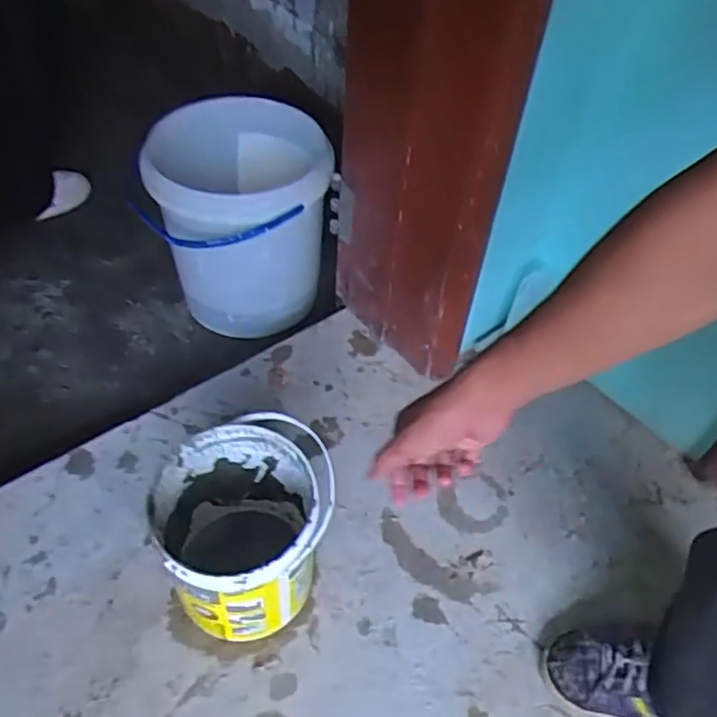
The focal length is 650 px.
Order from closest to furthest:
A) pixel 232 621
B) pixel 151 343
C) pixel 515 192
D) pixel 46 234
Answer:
pixel 232 621 → pixel 515 192 → pixel 151 343 → pixel 46 234

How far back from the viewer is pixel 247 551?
84.1 centimetres

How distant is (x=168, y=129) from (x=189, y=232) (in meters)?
0.274

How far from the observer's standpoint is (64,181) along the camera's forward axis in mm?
1388

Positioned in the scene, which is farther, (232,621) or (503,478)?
(503,478)

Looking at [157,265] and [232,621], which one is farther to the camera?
[157,265]

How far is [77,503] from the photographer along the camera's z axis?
883 mm

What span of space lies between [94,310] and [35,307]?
0.108 meters

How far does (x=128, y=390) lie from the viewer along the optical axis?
110.9cm

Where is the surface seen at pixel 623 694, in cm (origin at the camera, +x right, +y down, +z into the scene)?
(28.4, 36.1, 70.2)

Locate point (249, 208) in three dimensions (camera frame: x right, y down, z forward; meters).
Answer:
(-0.160, -0.220, 0.961)

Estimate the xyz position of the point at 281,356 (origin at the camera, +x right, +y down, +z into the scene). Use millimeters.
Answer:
(-123, -4, 1047)

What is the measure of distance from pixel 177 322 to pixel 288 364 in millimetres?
281

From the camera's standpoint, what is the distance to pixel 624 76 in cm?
84.1

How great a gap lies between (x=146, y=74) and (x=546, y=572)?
1.350m

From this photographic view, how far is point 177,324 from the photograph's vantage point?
119.7 centimetres

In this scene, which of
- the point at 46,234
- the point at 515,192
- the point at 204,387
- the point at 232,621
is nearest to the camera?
the point at 232,621

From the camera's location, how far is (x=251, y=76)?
145.2 centimetres

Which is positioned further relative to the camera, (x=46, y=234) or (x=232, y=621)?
(x=46, y=234)

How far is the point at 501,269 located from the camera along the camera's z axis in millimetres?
1005

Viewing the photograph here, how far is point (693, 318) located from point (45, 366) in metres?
1.059

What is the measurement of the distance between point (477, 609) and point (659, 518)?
302 mm

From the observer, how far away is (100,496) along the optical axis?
0.890 m
